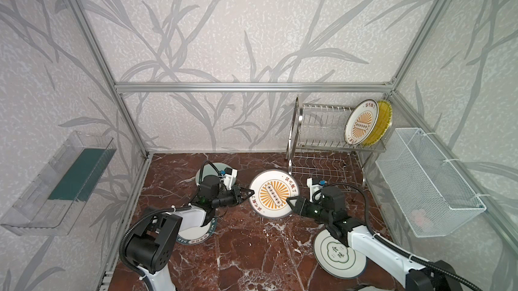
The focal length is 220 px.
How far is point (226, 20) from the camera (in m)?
0.795
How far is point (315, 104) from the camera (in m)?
1.059
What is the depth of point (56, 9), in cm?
69.0
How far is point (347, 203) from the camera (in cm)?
103.5
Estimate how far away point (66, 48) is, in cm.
73.1
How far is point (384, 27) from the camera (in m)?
0.817
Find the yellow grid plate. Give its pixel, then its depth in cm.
(385, 112), 80.7 cm
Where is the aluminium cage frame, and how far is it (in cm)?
(119, 88), 96.1 cm
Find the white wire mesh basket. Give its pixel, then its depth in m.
(443, 205), 0.612 m
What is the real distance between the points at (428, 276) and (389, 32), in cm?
83.9
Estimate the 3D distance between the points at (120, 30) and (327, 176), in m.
1.041
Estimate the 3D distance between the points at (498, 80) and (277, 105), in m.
0.701
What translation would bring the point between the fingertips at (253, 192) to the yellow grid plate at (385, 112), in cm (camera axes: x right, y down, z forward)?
47.1, -29.6, -8.2
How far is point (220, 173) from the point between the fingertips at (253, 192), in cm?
15.4
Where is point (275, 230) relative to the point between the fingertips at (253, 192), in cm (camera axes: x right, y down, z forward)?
9.5, 16.7, 6.0
